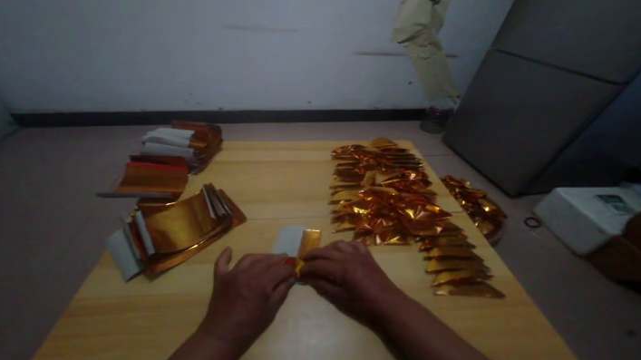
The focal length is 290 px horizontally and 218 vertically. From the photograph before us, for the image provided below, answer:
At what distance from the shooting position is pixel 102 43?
1253 millimetres

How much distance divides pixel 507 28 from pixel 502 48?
11.0 centimetres

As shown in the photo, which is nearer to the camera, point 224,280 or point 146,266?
point 224,280

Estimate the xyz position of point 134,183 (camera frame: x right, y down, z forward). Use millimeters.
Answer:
(-375, 7, 594)

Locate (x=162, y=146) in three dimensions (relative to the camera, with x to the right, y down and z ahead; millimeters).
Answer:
(-314, -89, 563)

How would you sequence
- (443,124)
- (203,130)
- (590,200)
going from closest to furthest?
(203,130) < (590,200) < (443,124)

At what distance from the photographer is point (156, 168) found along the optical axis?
57.9 cm

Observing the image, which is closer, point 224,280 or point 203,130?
point 224,280

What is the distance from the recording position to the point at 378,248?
50.0 centimetres

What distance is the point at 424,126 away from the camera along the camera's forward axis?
5.898ft

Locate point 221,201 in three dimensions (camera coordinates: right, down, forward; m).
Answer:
(-0.166, 0.044, 0.499)

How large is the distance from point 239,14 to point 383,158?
1243mm

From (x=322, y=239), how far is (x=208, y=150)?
0.351 meters

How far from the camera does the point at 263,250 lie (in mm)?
481

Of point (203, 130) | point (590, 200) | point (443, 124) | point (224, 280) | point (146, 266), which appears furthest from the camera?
point (443, 124)

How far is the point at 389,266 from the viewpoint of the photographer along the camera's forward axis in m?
0.478

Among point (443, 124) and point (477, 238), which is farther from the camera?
point (443, 124)

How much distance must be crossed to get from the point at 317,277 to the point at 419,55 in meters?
1.633

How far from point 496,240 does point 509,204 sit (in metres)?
0.383

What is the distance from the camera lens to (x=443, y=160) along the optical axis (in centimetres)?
155.5

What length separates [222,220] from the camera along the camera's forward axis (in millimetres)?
488

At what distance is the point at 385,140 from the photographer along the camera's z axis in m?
0.737

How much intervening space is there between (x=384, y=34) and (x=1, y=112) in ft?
6.952
